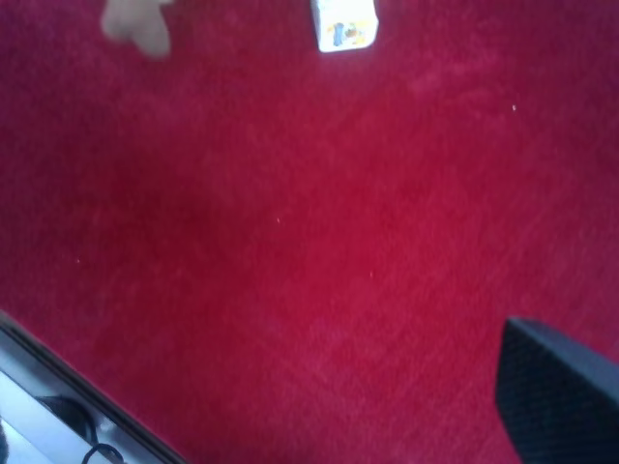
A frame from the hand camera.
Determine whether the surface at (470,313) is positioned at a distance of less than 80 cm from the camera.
yes

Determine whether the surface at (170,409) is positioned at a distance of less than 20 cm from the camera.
no

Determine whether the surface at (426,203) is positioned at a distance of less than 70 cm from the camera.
yes

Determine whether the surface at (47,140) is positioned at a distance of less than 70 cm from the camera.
yes

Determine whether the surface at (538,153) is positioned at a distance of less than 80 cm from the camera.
yes

